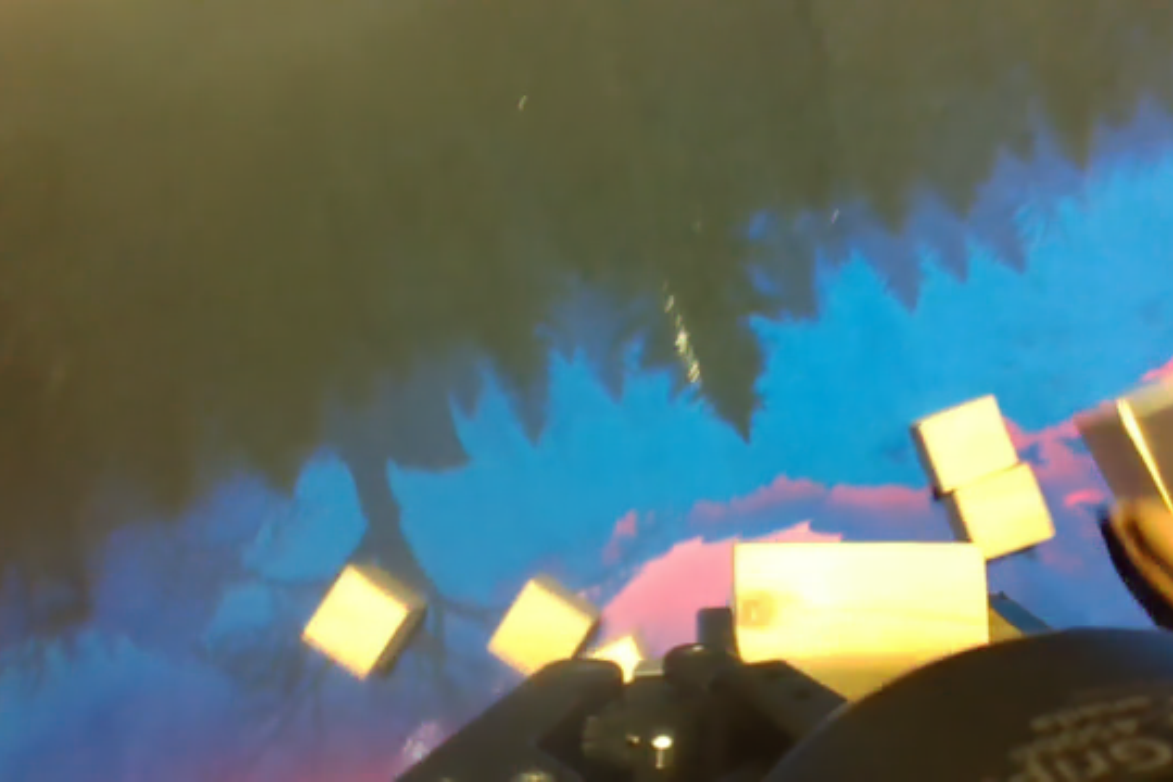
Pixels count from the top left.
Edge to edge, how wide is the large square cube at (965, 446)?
Approx. 1.3 inches
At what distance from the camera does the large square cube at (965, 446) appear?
Approx. 15.2 inches
